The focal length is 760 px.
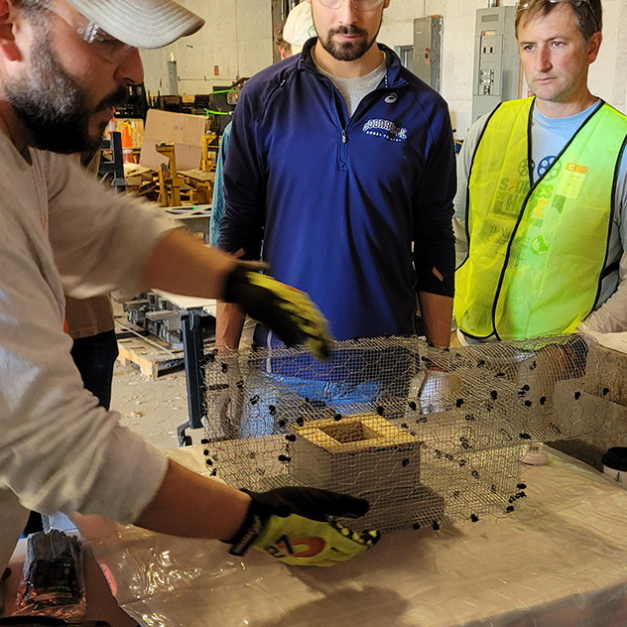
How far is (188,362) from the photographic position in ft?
10.9

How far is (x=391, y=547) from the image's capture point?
3.77 ft

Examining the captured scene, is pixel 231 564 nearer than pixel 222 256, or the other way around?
pixel 231 564

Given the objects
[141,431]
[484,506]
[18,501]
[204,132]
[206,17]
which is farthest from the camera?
[206,17]

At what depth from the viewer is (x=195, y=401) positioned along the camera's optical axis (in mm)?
3187

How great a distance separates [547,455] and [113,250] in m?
0.89

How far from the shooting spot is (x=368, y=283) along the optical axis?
1.74 metres

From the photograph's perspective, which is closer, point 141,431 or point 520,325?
point 520,325

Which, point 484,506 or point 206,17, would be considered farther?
point 206,17

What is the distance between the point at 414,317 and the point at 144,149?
346 cm

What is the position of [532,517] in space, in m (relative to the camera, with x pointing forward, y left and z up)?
(1.24, -0.36, -0.33)

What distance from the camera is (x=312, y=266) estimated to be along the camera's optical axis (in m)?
1.73

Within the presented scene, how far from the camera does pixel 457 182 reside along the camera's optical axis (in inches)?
80.4

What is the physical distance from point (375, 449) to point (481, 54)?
5347 mm

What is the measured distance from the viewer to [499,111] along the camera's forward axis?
6.58 ft

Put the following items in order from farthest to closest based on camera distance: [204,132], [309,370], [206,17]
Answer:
[206,17] > [204,132] > [309,370]

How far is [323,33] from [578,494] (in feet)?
3.63

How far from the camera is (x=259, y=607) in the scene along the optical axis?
3.34 ft

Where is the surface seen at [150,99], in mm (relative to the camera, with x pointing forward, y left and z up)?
(7456, 1588, 2083)

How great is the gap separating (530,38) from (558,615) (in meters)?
1.37

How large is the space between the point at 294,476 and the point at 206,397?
7.8 inches

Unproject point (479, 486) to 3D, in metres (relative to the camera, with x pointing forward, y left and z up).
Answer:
(1.27, -0.28, -0.29)

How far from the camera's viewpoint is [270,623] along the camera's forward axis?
3.24ft
